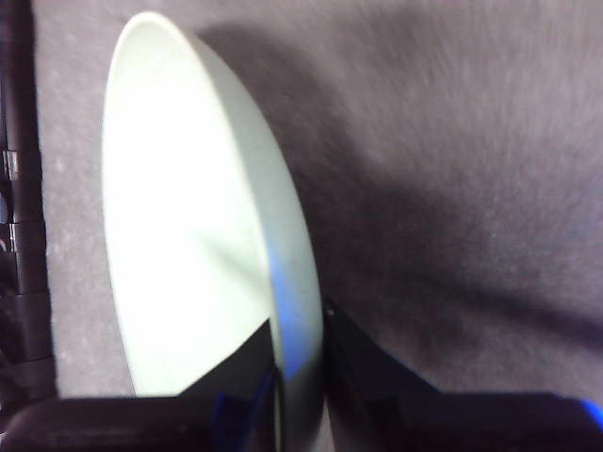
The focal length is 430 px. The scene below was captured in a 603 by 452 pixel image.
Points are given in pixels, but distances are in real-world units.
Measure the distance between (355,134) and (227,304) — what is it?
95 mm

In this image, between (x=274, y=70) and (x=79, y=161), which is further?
(x=79, y=161)

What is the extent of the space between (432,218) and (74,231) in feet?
0.90

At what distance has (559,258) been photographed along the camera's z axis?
0.12m

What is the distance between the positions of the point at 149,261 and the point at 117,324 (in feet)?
0.30

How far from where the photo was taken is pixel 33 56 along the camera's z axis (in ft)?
1.04

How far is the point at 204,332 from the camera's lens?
209 mm

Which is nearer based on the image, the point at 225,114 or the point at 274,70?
the point at 225,114

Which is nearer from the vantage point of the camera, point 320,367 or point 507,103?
point 320,367

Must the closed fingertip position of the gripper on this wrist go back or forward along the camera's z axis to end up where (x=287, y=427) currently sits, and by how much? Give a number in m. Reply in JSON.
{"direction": "back", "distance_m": 0.038}

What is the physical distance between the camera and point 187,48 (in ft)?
0.36

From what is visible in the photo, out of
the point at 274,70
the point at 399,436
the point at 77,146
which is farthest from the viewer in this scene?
the point at 77,146

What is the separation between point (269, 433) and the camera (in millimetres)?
93

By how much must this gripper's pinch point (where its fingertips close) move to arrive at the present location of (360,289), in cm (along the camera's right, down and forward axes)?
(2.0, -0.3, 3.3)

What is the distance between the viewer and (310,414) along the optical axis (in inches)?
4.04

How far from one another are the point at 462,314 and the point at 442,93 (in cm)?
7.3

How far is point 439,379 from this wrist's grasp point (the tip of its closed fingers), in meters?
0.06

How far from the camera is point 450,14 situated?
136 millimetres

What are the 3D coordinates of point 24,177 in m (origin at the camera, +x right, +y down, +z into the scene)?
(-0.217, -0.038, 0.328)

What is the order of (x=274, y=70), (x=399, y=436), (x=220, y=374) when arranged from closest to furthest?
(x=399, y=436), (x=220, y=374), (x=274, y=70)

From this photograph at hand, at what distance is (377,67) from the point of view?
151mm

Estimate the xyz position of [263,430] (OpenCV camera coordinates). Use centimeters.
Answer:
(-0.9, 4.1, 8.6)

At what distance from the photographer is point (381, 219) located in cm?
15.6

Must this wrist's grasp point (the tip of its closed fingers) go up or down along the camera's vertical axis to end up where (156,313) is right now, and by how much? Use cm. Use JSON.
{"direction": "down", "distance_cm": 2.0}

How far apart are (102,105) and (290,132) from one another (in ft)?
0.52

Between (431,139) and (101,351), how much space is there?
0.29 meters

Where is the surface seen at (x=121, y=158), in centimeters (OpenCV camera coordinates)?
(-9.9, -3.6, 22.6)
